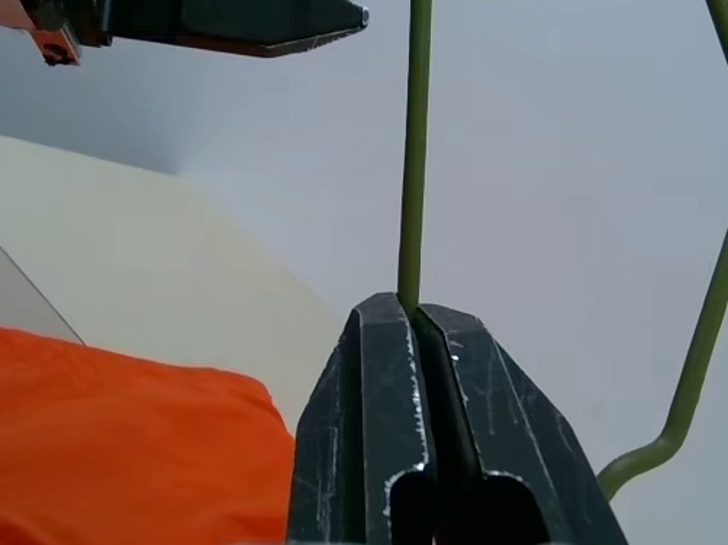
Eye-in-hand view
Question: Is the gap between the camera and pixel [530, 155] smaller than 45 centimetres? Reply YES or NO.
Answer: NO.

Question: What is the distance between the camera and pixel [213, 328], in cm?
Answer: Roughly 50.0 centimetres.

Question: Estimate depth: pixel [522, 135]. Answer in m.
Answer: Roughly 0.615 metres.

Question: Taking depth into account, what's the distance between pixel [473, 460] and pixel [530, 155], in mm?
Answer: Roughly 598 millimetres.

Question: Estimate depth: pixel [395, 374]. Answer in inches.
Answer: Roughly 2.7 inches.

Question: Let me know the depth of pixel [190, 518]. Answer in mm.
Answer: Roughly 257 millimetres.

